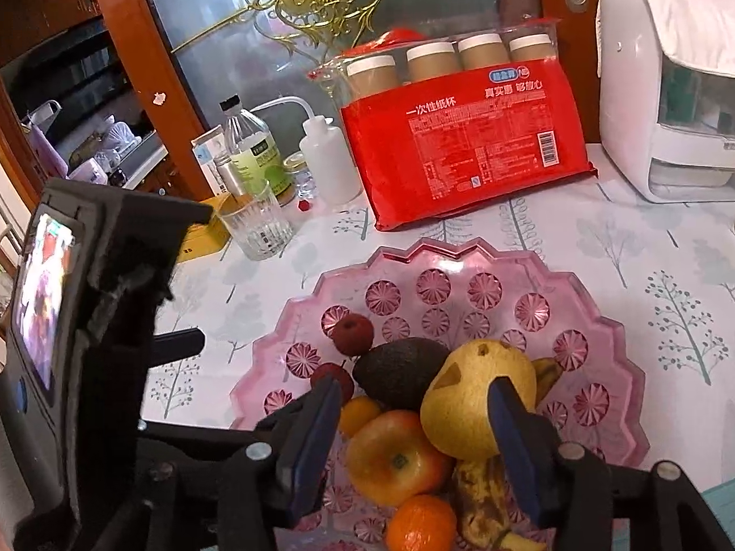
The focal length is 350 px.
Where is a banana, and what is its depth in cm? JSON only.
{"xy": [480, 497], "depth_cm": 17.4}
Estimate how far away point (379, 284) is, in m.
0.292
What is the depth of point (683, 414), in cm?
20.4
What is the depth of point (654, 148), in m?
0.291
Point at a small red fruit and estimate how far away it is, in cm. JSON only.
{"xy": [354, 334], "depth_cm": 25.8}
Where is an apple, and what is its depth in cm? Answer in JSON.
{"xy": [391, 462], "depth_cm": 19.0}
